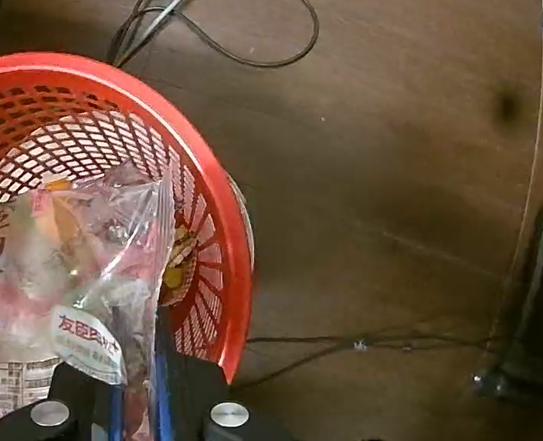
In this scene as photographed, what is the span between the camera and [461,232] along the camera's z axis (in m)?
0.630

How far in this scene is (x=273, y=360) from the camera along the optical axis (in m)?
0.598

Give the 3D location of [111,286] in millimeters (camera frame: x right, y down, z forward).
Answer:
(-35, 15, 100)

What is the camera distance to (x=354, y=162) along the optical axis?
24.59 inches

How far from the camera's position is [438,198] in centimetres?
63.0

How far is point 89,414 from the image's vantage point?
0.075 metres

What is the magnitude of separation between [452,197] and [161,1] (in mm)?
493

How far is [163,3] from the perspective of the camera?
0.621 metres

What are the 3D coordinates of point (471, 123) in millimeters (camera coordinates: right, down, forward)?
(299, -132, 643)

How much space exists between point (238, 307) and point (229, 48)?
0.520 metres

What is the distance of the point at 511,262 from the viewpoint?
632mm

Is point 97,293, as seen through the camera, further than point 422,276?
No

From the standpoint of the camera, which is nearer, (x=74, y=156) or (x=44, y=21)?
(x=74, y=156)

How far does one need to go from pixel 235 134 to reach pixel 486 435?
575mm

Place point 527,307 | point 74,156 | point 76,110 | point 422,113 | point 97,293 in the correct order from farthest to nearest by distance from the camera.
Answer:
point 422,113 → point 527,307 → point 74,156 → point 76,110 → point 97,293

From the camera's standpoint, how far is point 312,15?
2.087ft

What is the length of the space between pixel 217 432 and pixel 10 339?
55 millimetres

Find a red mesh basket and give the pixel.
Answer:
(56, 62)
